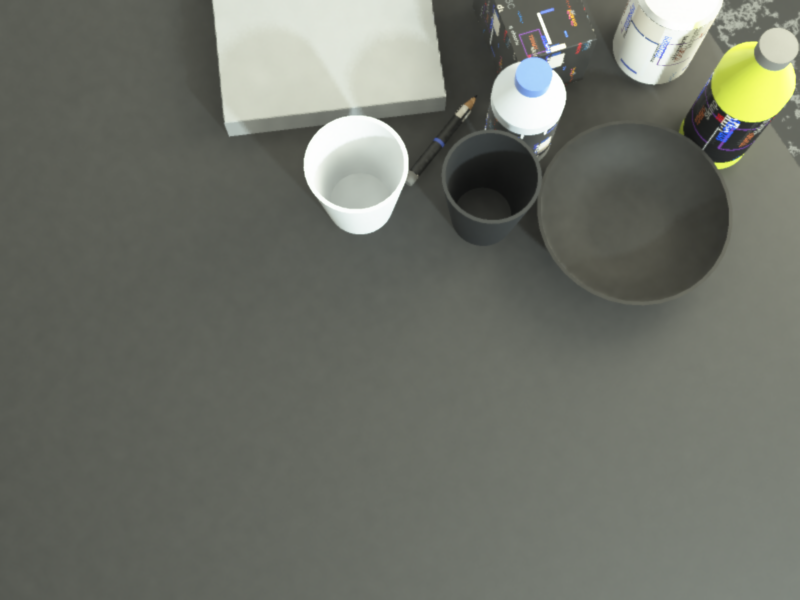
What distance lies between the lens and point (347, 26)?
977 mm

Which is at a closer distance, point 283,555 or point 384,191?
point 283,555

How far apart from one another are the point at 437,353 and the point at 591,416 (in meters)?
0.143

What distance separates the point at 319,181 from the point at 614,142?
0.879 ft

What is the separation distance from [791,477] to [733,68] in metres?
0.347

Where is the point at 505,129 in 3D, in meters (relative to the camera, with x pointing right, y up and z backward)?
(0.090, 0.145, -0.907)

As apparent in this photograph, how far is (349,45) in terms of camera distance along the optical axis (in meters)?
0.972

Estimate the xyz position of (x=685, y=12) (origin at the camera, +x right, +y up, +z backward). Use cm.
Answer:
(23.9, 24.1, -89.3)

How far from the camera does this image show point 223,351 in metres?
0.932

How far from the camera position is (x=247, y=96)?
95.9cm

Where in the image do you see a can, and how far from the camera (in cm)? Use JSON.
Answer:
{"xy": [661, 37], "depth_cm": 91.0}

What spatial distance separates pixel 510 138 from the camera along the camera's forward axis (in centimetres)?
87.8

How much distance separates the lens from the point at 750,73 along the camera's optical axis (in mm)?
836

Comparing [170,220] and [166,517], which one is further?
[170,220]

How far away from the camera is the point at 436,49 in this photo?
97.1cm

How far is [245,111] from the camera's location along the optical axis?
95.6cm

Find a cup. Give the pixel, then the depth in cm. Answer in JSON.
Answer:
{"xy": [489, 185], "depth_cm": 96.1}

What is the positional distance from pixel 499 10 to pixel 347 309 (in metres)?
0.293

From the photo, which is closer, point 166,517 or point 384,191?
point 166,517
